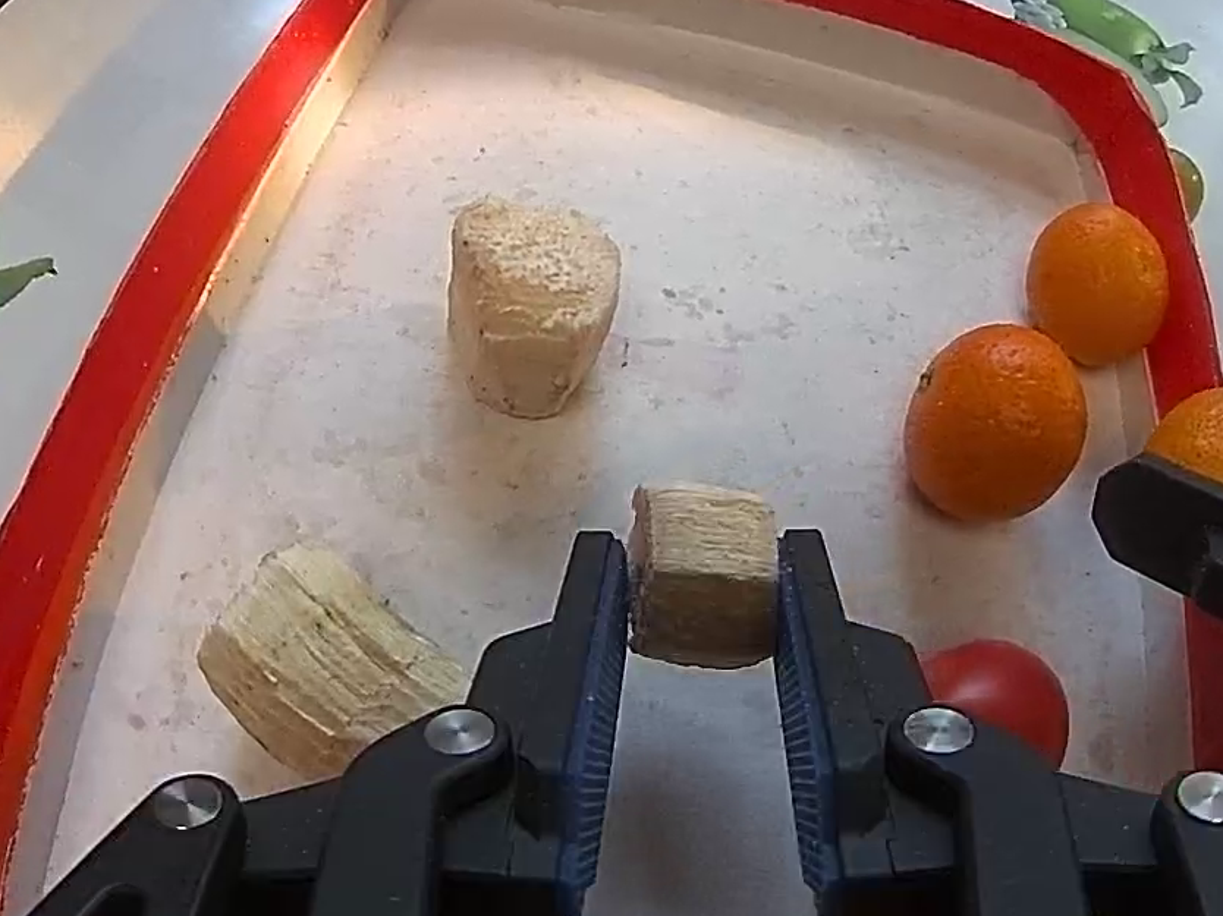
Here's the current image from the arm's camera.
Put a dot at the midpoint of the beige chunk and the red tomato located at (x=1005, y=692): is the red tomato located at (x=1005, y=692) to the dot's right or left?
right

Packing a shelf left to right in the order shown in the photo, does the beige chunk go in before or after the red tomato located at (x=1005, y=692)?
before

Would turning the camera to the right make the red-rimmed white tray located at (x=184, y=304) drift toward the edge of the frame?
yes

